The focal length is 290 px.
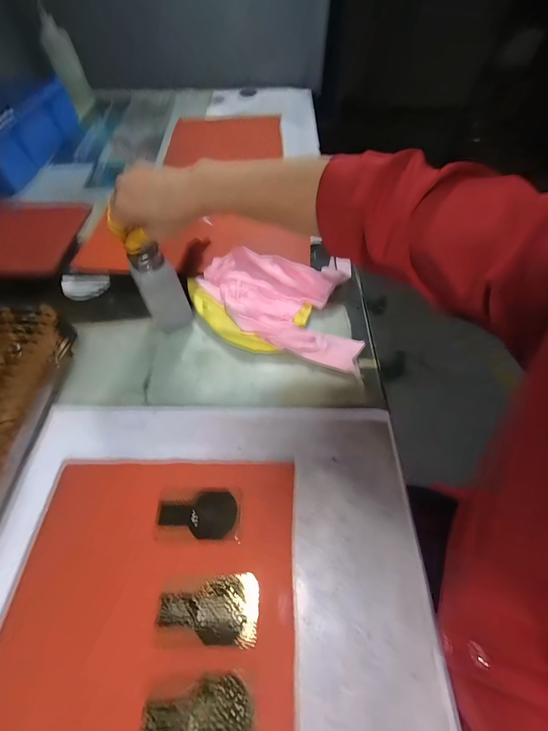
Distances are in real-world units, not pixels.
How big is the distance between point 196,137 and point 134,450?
899 mm

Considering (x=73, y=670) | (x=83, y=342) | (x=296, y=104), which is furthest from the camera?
(x=296, y=104)

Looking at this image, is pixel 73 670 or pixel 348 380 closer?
pixel 73 670

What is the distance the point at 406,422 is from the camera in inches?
54.83

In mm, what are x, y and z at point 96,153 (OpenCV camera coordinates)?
(-466, -556, 769)

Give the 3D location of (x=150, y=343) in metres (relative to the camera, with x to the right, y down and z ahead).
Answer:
(-0.191, -0.033, 0.454)

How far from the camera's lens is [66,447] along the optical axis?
356mm

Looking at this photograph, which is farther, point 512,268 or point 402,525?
point 402,525

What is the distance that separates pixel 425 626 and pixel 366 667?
0.06m

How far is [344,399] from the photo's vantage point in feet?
1.29

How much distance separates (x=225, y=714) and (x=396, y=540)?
20.0 cm

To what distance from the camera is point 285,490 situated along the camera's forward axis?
1.072 ft

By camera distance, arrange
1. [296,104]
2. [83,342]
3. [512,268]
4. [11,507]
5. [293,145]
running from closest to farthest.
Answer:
[512,268]
[11,507]
[83,342]
[296,104]
[293,145]

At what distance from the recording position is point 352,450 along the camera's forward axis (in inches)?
13.67

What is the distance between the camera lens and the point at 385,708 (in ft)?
0.78

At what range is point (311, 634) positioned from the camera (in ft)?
0.86

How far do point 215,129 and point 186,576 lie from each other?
40.03 inches

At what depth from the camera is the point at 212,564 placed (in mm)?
284

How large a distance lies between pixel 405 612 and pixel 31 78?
1655 mm

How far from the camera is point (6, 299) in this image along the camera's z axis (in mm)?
515

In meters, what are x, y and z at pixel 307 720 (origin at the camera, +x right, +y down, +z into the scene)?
(0.027, 0.286, 0.236)

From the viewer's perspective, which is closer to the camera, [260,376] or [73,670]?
[73,670]

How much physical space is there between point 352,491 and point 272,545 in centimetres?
10.2
